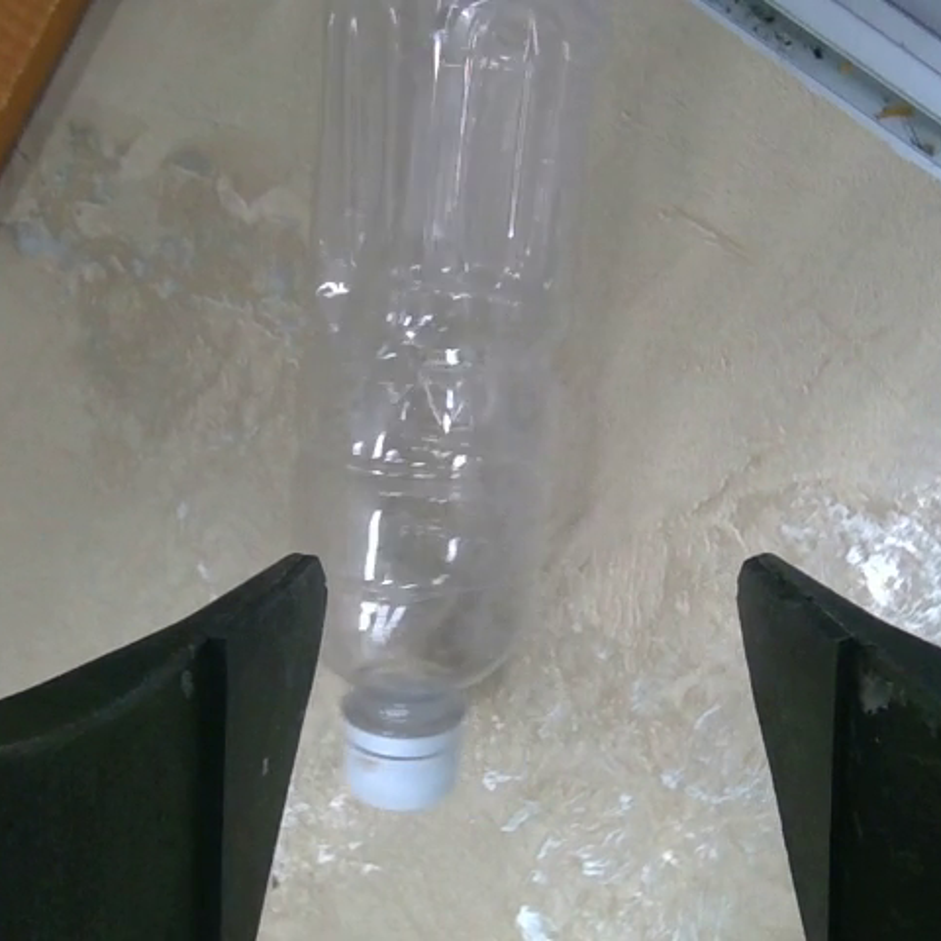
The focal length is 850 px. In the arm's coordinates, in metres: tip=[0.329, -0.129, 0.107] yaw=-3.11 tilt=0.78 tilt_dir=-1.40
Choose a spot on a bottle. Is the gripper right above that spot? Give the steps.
Bottle: at (457, 99)
Where the gripper would land: (578, 496)
Gap right in the image: about -0.033 m
Gap up in the image: about 0.109 m
Image right, in the arm's axes = (cos(yaw), sin(yaw)) = (cos(-3.11), sin(-3.11)) = (-1.000, -0.032)
Image up, in the arm's axes = (-sin(yaw), cos(yaw)) = (0.032, -1.000)
Move = gap right * image right + gap up * image up = -0.033 * (-1.000, -0.032) + 0.109 * (0.032, -1.000) = (0.036, -0.108) m
Target = tip + move = (0.329, -0.129) + (0.036, -0.108) = (0.365, -0.237) m
Length of the move = sqrt(0.036^2 + (-0.108)^2) = 0.114 m
Lined up (within 0.02 m)? 0.114 >= 0.02, so no
